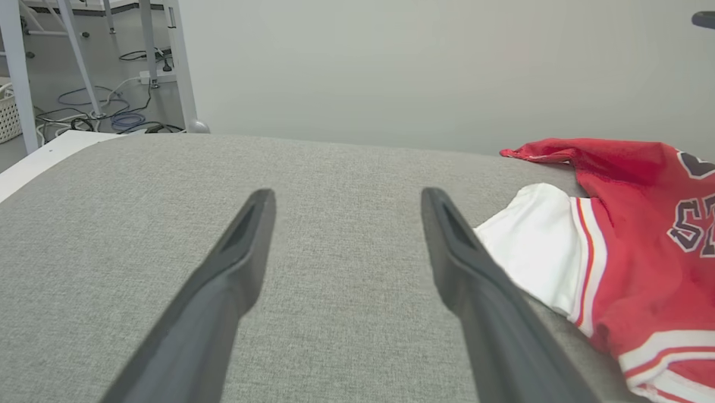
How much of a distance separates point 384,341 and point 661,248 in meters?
0.23

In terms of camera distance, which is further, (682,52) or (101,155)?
(682,52)

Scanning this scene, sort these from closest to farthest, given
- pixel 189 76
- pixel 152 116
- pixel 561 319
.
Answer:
1. pixel 561 319
2. pixel 189 76
3. pixel 152 116

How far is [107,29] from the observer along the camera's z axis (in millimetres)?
2081

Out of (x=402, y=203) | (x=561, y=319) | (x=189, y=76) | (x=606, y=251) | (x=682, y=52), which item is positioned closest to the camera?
(x=561, y=319)

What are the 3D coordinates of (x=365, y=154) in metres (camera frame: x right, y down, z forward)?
(0.009, -0.054, 0.423)

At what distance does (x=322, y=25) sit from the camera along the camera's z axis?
0.57 m

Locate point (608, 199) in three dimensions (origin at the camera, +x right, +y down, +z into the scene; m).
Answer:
(0.227, -0.002, 0.346)

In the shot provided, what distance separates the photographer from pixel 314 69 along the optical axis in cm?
62.0

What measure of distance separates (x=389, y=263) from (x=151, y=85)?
1565 mm

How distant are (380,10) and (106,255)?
0.49m

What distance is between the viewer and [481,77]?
59.9cm

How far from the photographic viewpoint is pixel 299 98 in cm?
65.6

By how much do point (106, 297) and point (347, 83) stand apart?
0.50 metres

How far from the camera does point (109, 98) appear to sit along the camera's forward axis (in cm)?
133.2

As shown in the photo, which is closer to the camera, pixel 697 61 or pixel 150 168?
pixel 150 168

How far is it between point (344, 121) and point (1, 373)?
567mm

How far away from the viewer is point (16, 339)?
0.679ft

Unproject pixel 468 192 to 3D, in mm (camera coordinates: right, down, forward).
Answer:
(106, -9, 362)

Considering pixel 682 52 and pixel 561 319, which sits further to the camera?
pixel 682 52

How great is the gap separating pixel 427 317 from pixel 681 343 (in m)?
0.15

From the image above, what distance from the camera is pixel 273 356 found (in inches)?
8.49

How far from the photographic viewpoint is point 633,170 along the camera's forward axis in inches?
15.03
